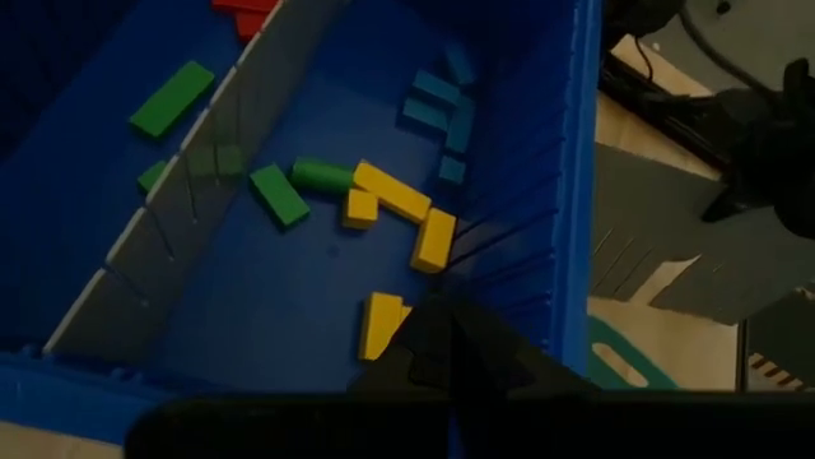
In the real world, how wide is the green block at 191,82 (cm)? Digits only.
3.1
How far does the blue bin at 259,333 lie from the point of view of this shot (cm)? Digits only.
36.2
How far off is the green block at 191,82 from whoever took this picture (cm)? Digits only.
40.0
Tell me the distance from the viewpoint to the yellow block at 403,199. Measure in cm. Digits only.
44.0
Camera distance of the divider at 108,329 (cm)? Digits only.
21.8
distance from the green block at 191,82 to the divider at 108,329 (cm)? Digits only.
27.5
